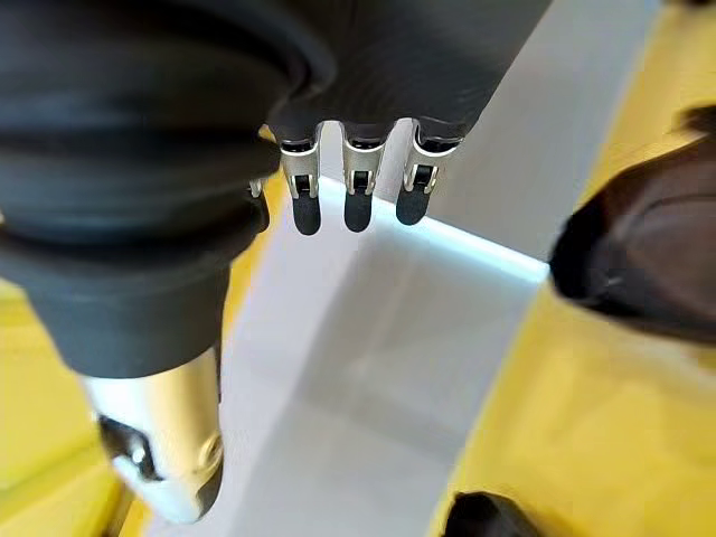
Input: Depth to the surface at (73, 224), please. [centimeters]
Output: 4.9 centimetres or so.
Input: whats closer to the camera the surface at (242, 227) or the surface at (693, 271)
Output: Closer: the surface at (242, 227)
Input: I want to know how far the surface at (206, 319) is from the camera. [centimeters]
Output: Estimated at 6.6 centimetres.
